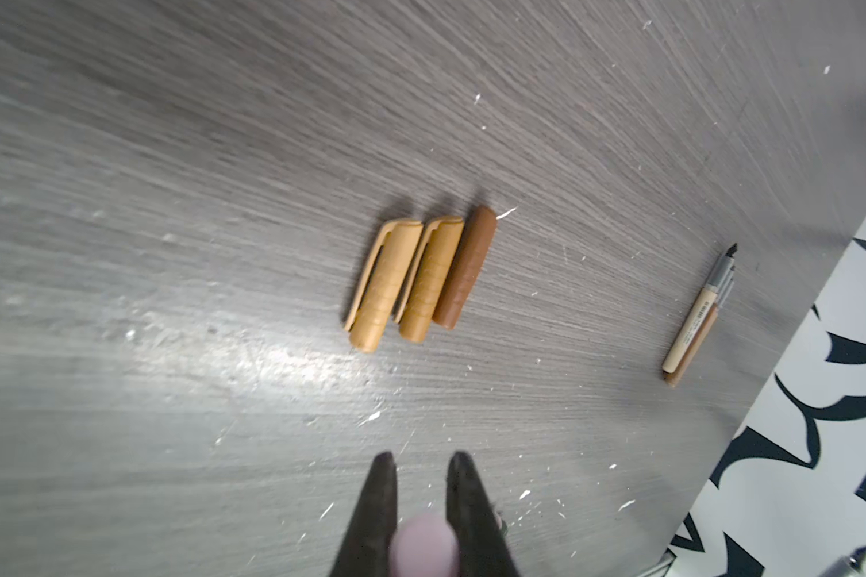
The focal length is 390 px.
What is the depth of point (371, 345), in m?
0.168
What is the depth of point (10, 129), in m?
0.100
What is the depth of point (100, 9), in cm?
10.1
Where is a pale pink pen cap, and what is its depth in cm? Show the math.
Location: (420, 550)
Opposite edges: (389, 564), (457, 564)
Span in the image = 457 - 389 = 68 px
Actual span ≈ 1.1 cm
Distance = focal length × actual span / span in the image = 390 × 1.1 / 68 = 6.3 cm
